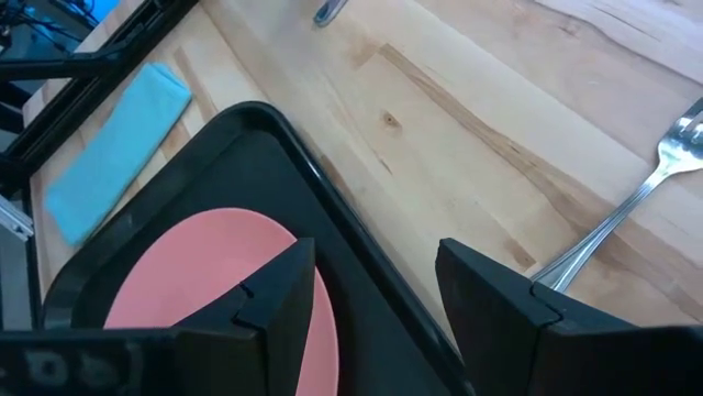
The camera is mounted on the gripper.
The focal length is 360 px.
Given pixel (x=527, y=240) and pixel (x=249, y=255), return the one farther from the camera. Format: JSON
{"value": "pixel (x=249, y=255)"}
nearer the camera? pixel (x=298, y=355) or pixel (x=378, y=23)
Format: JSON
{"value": "pixel (x=298, y=355)"}
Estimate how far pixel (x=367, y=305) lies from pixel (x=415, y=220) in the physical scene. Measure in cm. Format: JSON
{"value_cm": 7.0}
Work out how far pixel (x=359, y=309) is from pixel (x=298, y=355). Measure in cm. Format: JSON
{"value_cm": 18.0}
